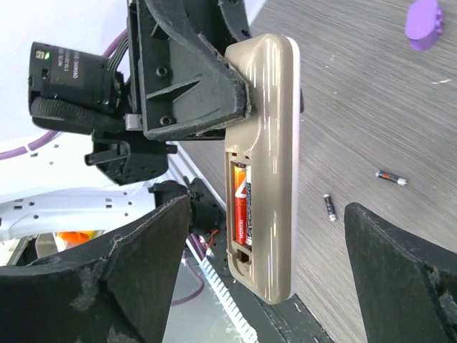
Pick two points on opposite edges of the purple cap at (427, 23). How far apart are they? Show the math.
True size ≈ 4.7 cm
Opposite edges: (406, 23), (442, 23)
Size in pixels = 442 - 406 = 36 px
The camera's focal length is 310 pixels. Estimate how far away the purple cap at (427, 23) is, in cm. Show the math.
Distance = focal length * true size / size in pixels = 310 * 4.7 / 36 = 40.5 cm
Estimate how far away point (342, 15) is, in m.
0.545
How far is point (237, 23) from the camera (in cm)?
19.8
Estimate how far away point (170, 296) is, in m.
0.124
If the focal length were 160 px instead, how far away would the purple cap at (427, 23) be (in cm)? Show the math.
Distance = focal length * true size / size in pixels = 160 * 4.7 / 36 = 20.9 cm
